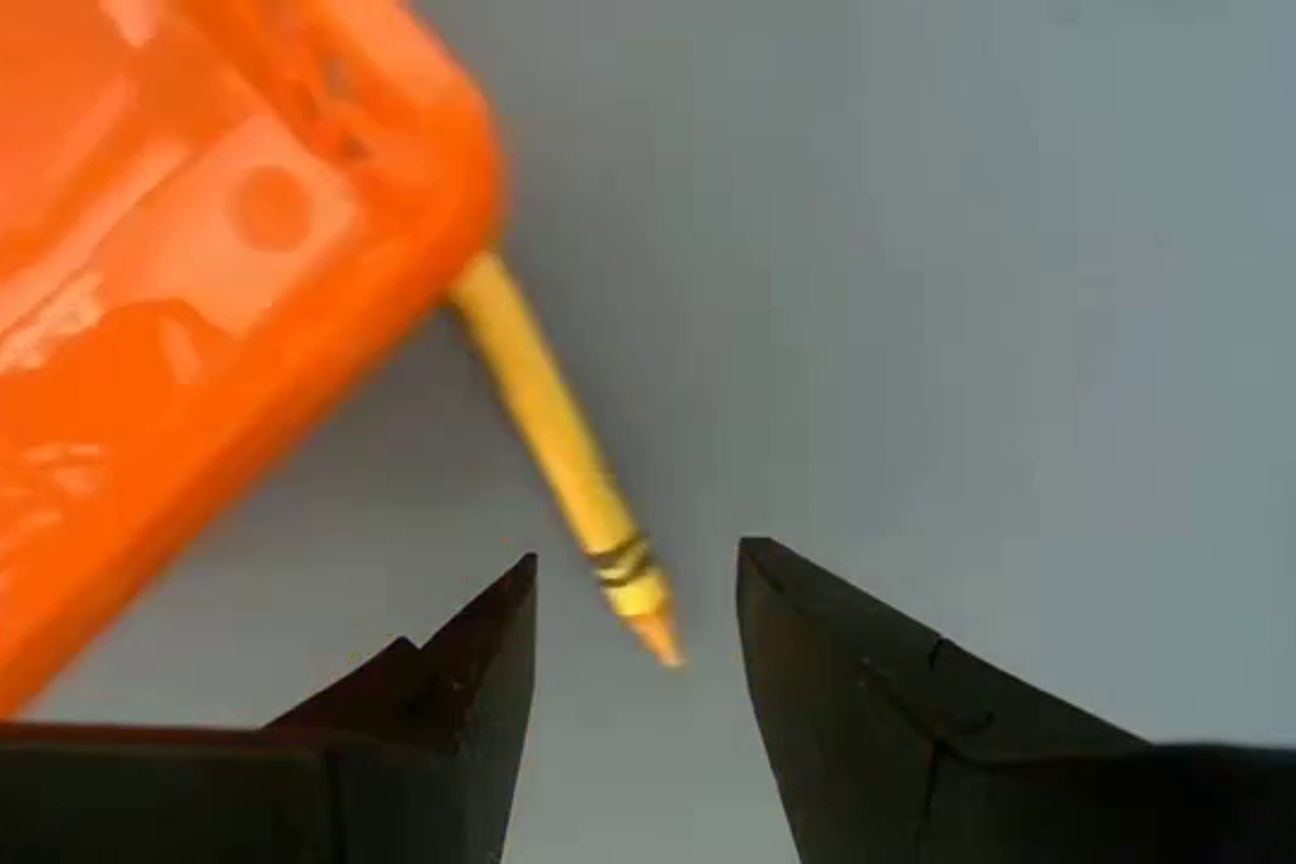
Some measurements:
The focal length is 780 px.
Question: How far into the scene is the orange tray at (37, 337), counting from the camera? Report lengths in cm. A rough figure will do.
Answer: 11 centimetres

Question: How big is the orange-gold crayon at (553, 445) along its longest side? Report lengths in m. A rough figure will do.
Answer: 0.07 metres

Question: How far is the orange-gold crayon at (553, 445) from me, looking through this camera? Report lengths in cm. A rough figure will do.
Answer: 12 centimetres

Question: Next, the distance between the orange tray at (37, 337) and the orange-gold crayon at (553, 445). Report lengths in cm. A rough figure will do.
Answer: 8 centimetres

